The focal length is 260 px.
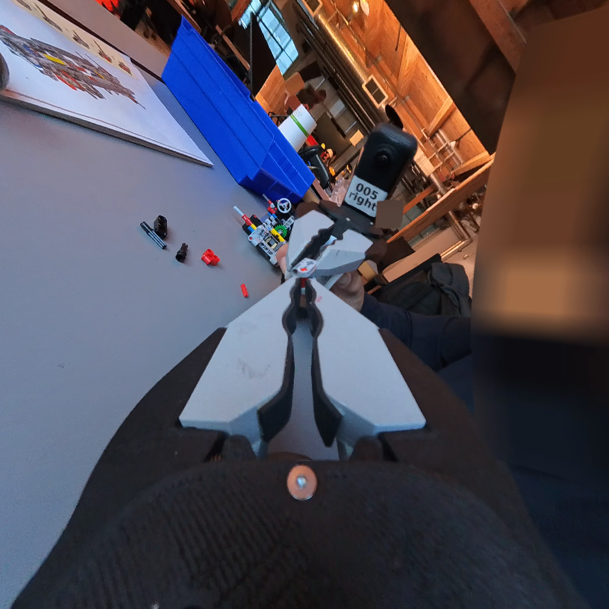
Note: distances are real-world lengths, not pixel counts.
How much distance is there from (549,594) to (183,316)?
0.638 ft

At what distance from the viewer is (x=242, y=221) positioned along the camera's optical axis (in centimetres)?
37.3

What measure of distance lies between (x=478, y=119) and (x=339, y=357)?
4.67m

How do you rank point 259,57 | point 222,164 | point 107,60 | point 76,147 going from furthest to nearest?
1. point 259,57
2. point 222,164
3. point 107,60
4. point 76,147

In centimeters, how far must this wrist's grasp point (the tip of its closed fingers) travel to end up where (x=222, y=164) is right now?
41.9

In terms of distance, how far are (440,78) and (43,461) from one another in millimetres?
4884

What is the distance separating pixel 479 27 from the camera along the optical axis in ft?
9.78

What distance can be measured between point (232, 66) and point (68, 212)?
3.79 metres

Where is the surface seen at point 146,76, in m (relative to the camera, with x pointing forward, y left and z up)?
(0.425, 0.263, 0.379)

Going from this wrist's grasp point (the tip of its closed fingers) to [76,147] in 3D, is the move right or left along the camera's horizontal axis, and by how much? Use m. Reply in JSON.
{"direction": "left", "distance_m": 0.179}

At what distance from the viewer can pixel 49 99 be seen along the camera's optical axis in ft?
0.67

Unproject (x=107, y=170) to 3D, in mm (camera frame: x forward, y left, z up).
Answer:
(213, 165, 112)

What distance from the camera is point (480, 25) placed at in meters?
2.97

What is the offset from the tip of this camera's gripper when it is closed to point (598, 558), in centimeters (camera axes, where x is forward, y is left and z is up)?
(2.4, -20.3, -19.0)

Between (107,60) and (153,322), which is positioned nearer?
(153,322)

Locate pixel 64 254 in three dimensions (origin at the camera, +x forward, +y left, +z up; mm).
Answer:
(144, 135, 28)

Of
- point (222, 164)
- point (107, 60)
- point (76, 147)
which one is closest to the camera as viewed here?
point (76, 147)

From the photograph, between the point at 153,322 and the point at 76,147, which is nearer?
the point at 153,322

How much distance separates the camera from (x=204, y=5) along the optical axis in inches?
123.32

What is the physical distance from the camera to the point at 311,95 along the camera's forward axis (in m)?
2.89

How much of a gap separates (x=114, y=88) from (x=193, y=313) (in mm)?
317

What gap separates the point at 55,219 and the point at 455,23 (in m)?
4.82

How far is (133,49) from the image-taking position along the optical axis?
461 millimetres

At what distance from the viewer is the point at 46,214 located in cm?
15.0

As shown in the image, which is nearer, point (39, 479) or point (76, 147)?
point (39, 479)

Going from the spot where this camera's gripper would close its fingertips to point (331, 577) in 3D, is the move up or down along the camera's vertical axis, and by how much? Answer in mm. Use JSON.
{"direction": "down", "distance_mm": 57}

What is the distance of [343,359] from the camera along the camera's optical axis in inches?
3.24
